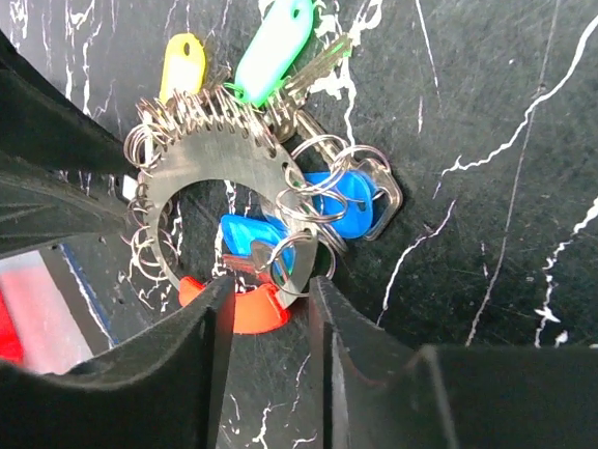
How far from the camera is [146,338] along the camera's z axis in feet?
0.295

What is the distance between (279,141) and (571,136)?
0.296 feet

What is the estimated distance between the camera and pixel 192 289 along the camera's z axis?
0.718 feet

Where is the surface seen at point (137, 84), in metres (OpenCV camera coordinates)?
(-0.089, -0.077, 0.246)

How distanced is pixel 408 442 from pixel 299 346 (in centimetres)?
15.3

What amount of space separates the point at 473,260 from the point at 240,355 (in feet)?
0.429

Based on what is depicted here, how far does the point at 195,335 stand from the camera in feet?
0.300

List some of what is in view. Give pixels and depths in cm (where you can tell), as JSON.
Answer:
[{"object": "blue cover", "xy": [345, 201], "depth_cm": 14.2}, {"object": "green cover", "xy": [273, 47], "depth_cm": 16.0}, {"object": "keyring", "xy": [210, 155]}]

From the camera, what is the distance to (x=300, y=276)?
6.38 inches

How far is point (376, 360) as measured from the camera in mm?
77

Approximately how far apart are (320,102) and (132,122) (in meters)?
0.148

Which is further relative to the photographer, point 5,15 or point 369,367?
point 5,15

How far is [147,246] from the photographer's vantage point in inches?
10.67

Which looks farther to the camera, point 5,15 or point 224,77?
point 5,15

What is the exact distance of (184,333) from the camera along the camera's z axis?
0.302 ft

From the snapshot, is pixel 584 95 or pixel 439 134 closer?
pixel 584 95

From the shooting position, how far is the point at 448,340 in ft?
0.446

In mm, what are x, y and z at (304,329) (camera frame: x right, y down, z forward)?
(2, 42, 180)
